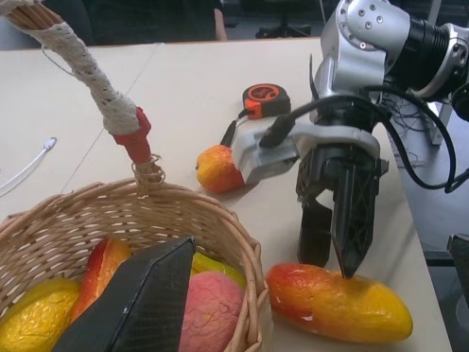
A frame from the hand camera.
The physical width of the tape measure seen at <266, 100> comes out to 2.5 inches.
The real-world distance between the tape measure seen at <266, 100> and the small fruit seen at <28, 330> is approximately 15.3 inches.
